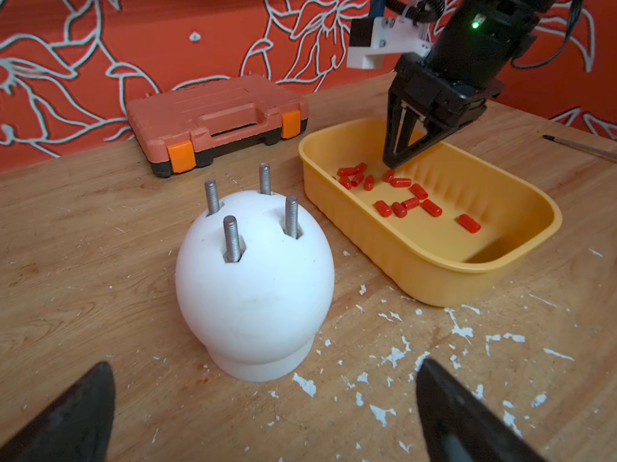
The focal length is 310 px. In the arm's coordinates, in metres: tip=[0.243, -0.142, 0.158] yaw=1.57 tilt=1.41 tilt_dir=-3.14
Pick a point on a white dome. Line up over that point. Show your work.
White dome: pixel (252, 276)
Spot straight below the gripper: below the image
Error right in the image ~ -0.008 m
Error up in the image ~ 0.074 m
Image right, in the arm's axes = (cos(yaw), sin(yaw)) = (cos(1.57), sin(1.57)) = (0.001, 1.000)
Image up, in the arm's axes = (-sin(yaw), cos(yaw)) = (-1.000, 0.001)
Move = error right * image right + error up * image up = -0.008 * (0.001, 1.000) + 0.074 * (-1.000, 0.001) = (-0.074, -0.008) m
Target = tip + move = (0.243, -0.142) + (-0.074, -0.008) = (0.169, -0.150) m
Distance to move = sqrt((-0.074)**2 + (-0.008)**2) = 0.074 m
Lined up to begin with (within 0.02 m)? 0.074 >= 0.02, so no
